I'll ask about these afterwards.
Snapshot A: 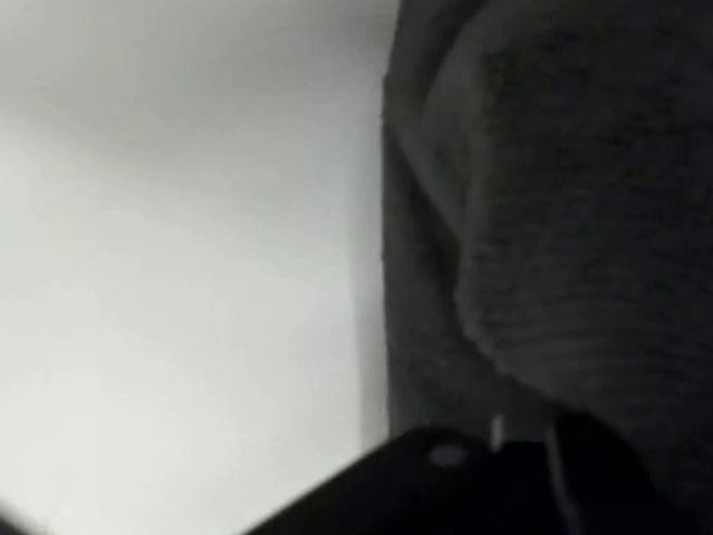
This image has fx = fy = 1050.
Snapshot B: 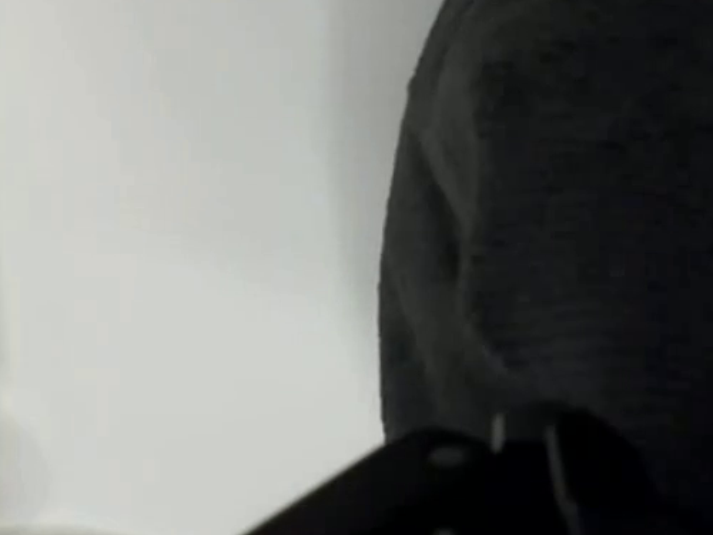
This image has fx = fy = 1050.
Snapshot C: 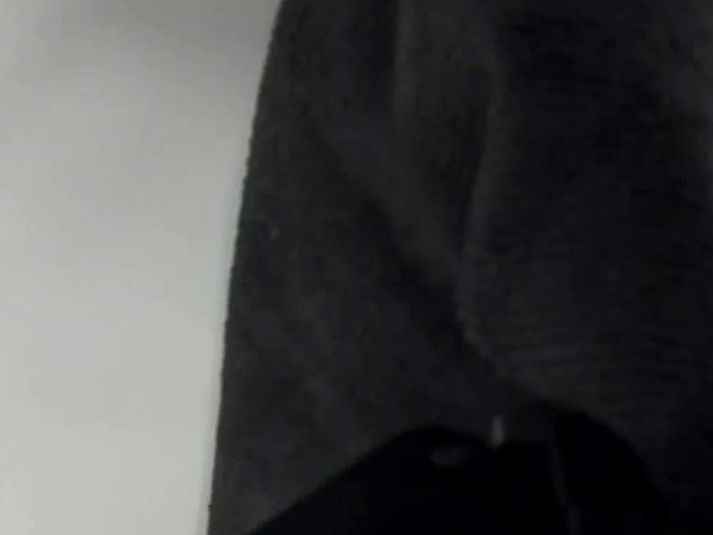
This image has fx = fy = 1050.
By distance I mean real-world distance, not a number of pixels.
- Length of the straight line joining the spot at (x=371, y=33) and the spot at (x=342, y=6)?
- 0.4 inches
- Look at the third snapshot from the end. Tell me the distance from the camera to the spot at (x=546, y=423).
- 5.2 inches
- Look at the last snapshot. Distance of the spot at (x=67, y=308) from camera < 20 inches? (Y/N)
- Y
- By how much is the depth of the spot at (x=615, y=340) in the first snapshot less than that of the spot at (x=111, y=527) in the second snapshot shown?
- 12.2 inches
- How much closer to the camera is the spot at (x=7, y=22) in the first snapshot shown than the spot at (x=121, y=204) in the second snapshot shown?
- 5.9 inches
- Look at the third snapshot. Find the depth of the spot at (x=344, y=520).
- 4.3 inches
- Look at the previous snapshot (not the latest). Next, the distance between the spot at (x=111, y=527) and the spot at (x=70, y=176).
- 5.8 inches
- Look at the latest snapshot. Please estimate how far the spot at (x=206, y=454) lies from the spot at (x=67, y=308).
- 1.8 inches
